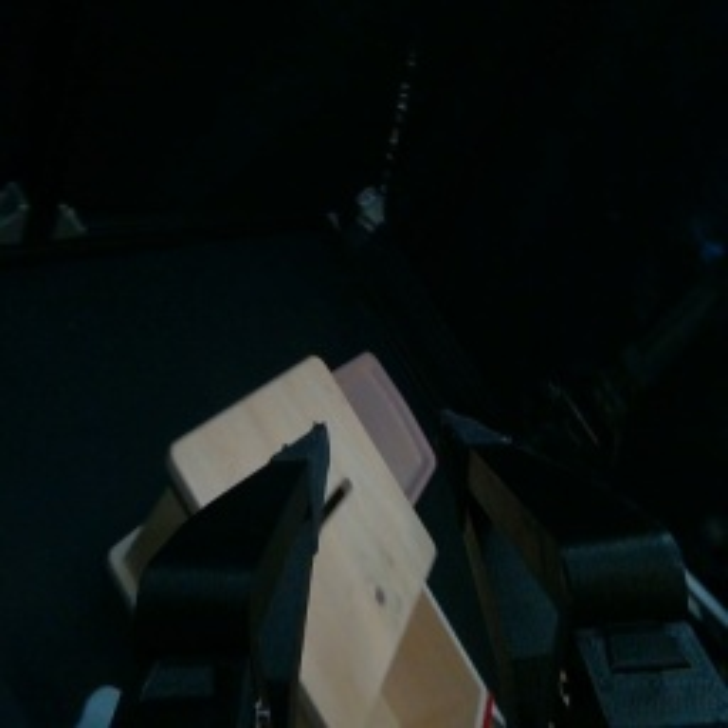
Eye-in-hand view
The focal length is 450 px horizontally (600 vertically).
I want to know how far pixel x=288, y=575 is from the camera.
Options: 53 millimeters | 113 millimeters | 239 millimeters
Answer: 113 millimeters
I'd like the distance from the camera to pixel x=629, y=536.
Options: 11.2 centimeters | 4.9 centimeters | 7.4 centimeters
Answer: 7.4 centimeters
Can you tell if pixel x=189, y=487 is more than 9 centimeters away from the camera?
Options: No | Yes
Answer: Yes
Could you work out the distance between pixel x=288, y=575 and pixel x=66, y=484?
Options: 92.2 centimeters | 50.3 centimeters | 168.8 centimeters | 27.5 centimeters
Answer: 27.5 centimeters
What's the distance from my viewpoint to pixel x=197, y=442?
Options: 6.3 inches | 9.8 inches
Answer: 9.8 inches
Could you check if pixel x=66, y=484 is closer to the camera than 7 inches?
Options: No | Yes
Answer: No
